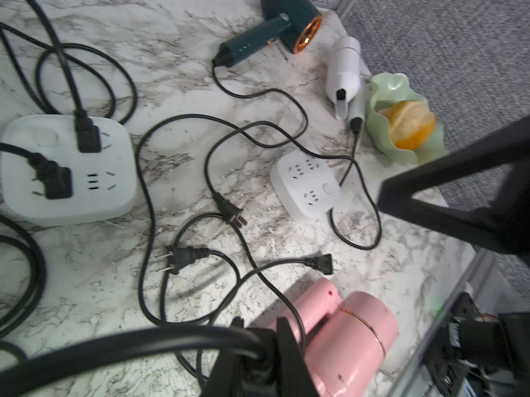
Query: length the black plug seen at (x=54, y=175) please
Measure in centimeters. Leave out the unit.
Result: 3.6
